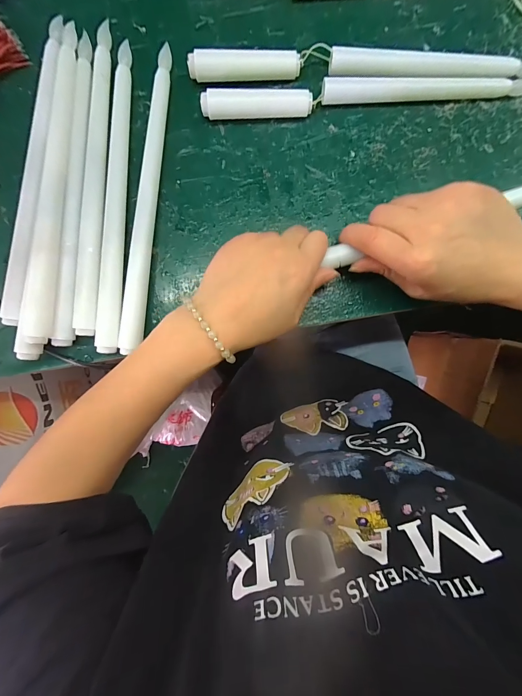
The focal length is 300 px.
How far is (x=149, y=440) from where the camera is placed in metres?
1.011

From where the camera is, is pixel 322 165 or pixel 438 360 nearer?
pixel 322 165

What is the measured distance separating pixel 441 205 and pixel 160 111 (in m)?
0.232

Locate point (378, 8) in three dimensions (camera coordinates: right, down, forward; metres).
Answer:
(0.096, -0.278, 0.248)

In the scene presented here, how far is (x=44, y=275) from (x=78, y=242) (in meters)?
0.037

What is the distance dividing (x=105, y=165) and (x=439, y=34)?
0.963 ft

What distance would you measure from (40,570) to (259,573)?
12.9 centimetres

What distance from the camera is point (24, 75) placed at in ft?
0.841

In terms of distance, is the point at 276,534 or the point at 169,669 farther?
the point at 276,534

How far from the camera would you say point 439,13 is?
24.6 cm

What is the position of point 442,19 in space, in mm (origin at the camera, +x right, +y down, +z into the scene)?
(147, -267, 247)

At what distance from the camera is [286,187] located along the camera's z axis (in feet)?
0.855

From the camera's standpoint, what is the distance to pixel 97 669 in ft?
0.492

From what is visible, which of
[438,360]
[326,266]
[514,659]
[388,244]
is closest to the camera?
[514,659]

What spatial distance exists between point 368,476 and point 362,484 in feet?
0.035

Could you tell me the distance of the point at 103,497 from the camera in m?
0.234

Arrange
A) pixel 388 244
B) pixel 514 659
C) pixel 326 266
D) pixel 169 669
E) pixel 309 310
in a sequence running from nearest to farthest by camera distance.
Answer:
pixel 514 659 → pixel 169 669 → pixel 388 244 → pixel 326 266 → pixel 309 310

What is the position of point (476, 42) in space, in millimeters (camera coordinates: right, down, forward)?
(176, -251, 249)

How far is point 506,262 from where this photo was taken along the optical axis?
19.9 centimetres

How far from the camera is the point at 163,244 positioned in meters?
0.265

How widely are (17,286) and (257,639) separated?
303 mm

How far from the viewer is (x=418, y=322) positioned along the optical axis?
1.159 metres
